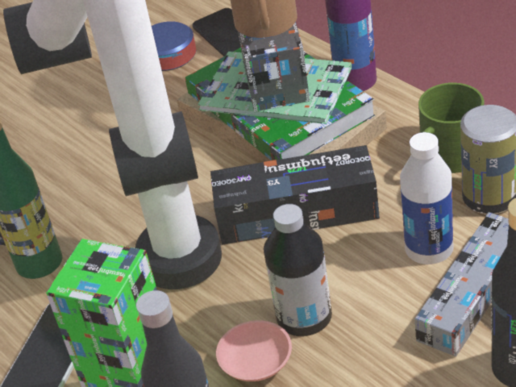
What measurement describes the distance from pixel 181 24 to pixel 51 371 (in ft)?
2.084

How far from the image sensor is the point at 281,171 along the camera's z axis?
140.3 centimetres

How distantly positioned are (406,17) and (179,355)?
6.257ft

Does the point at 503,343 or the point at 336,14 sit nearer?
the point at 503,343

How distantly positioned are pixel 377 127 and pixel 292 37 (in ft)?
0.566

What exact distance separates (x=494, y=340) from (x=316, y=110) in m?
0.424

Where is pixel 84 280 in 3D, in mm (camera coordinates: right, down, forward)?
(-165, 83, 1099)

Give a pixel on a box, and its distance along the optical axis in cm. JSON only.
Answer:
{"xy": [463, 290], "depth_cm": 125.5}

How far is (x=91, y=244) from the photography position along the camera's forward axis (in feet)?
3.721

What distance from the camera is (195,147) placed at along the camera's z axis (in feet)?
5.113

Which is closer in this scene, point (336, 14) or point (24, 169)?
point (24, 169)

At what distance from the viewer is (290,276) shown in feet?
4.016

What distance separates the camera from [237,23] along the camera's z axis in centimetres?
146.4

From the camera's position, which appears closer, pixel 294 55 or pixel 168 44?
pixel 294 55

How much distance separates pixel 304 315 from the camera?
126.5cm

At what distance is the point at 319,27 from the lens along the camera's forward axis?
9.343 feet

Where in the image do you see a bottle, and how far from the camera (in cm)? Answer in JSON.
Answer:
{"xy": [426, 202], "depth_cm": 127.7}

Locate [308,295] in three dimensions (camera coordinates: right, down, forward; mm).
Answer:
(54, 110, 1245)

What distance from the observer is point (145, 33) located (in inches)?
44.96
